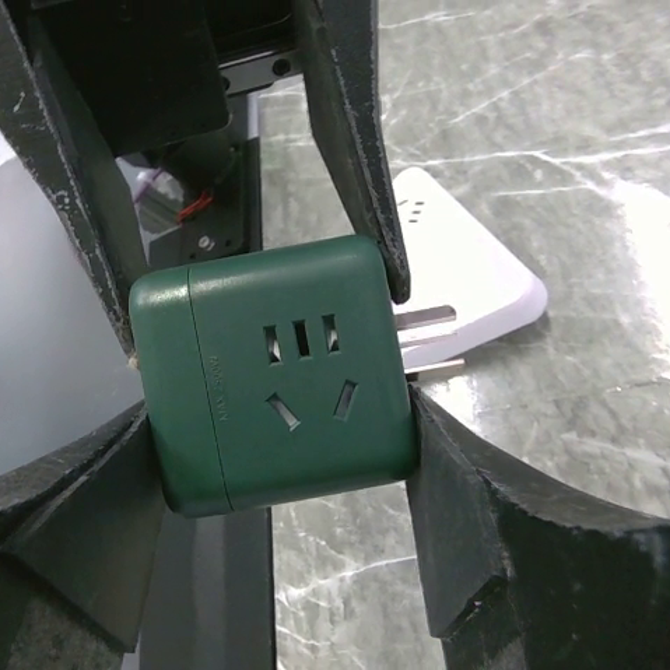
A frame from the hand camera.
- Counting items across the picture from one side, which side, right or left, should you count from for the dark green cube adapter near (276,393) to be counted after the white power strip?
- right
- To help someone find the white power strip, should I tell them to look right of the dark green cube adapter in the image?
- yes
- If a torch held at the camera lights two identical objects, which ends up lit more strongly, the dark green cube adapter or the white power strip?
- the dark green cube adapter
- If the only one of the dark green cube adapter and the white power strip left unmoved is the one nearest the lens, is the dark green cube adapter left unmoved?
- yes
